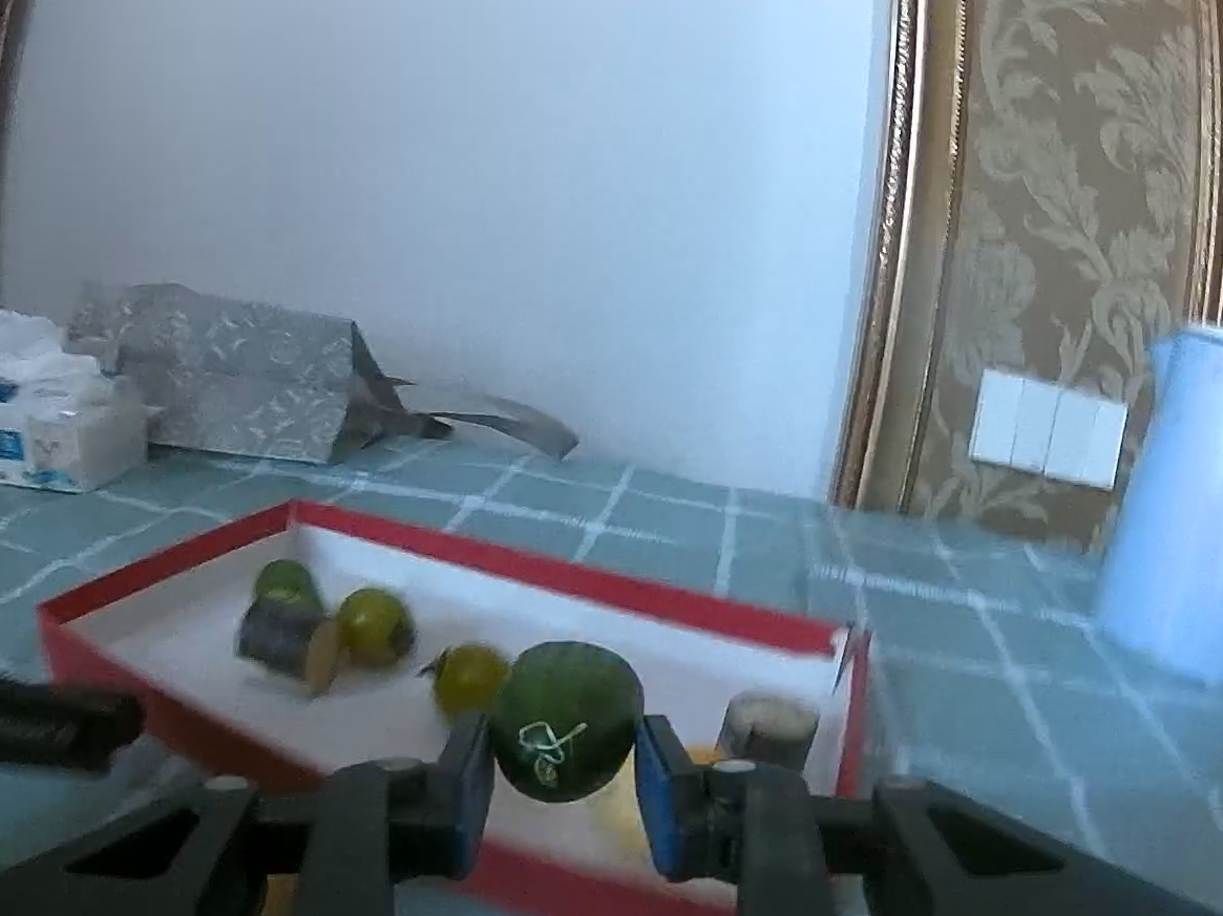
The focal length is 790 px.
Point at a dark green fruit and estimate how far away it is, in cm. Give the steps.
Pixel: (565, 715)
Endpoints: (525, 793), (604, 649)
Size in the image = √((604 - 525)² + (793 - 649)²) = 164 px
True size ≈ 2.8 cm
Distance = focal length · true size / size in the image = 790 · 2.8 / 164 = 13.5 cm
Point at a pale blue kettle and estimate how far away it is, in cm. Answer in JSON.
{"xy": [1195, 577], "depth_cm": 39.6}
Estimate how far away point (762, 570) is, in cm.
49.9
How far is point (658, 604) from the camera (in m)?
0.372
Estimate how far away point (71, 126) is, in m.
0.853
